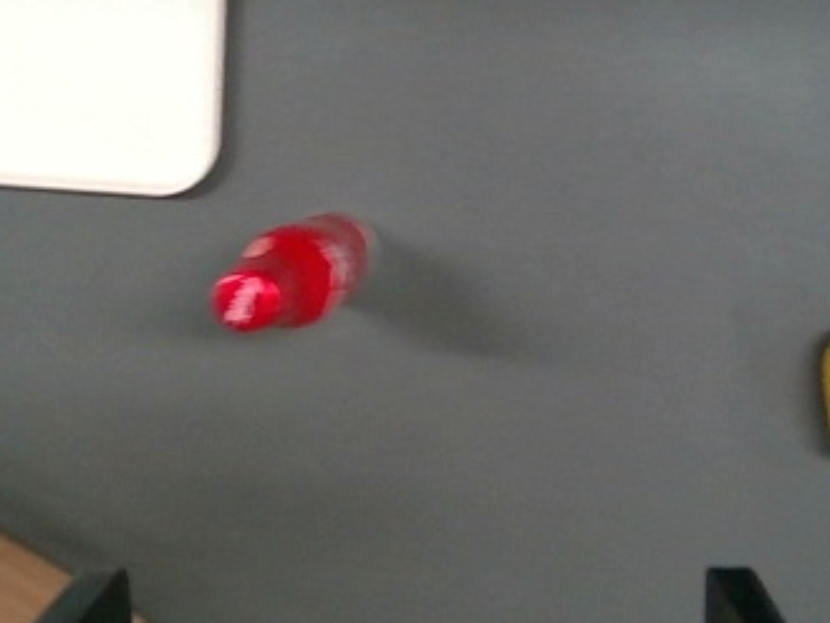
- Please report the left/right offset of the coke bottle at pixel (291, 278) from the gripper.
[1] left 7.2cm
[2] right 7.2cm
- [1]
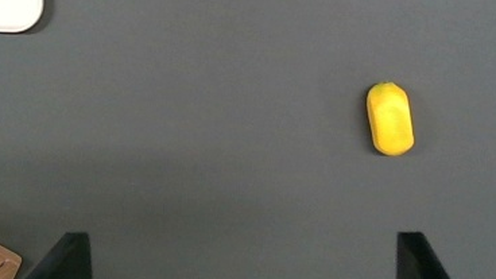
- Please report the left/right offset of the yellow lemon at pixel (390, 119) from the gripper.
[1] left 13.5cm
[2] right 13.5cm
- [2]
